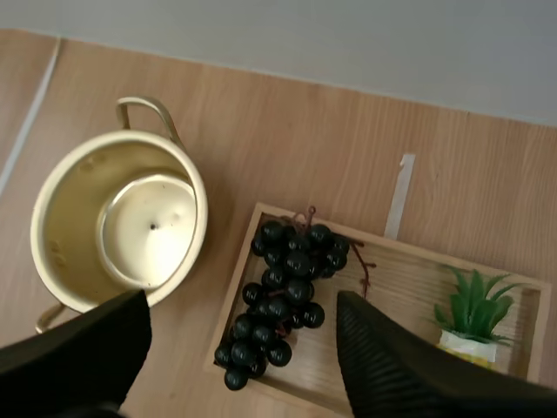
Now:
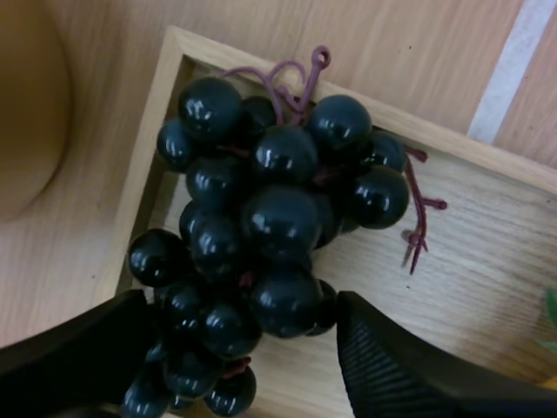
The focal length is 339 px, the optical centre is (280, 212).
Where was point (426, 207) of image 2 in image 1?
[367, 267]
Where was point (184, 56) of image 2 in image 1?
[262, 212]
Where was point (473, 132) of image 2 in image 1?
[385, 235]
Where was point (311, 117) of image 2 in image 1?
[309, 231]
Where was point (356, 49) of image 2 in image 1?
[330, 204]
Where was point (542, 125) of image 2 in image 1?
[415, 230]
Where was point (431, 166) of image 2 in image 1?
[366, 249]
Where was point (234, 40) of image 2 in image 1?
[280, 204]
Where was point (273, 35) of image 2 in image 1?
[296, 201]
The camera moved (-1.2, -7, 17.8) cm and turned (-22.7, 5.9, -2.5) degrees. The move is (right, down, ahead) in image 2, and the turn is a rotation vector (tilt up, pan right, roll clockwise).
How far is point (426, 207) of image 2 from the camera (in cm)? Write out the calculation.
Same point in image 1: (367, 267)
Lens distortion: small
Without the rotation = (367, 267) rotated by (22.7, -5.9, 2.5) degrees = (332, 134)
Disparity in x = 332 - 426 = -94 px
Pixels from centre = 332 - 280 = 52 px
Depth = (focal length × move right - pixels from centre × move ahead) / disparity = (339 × (-1.2) - 52 × 17.8) / (-94) = (-406.8 - 925.6) / (-94) = -1332.4 / (-94) = 14.2 cm
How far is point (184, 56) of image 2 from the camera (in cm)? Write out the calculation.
Same point in image 1: (262, 212)
Lens distortion: small
Without the rotation = (262, 212) rotated by (22.7, -5.9, 2.5) degrees = (226, 68)
Disparity in x = 226 - 184 = 42 px
Pixels from centre = 226 - 280 = -54 px
Depth = (focal length × move right - pixels from centre × move ahead) / disparity = (339 × (-1.2) - (-54) × 17.8) / 42 = (-406.8 - (-961.2)) / 42 = 554.4 / 42 = 13.2 cm
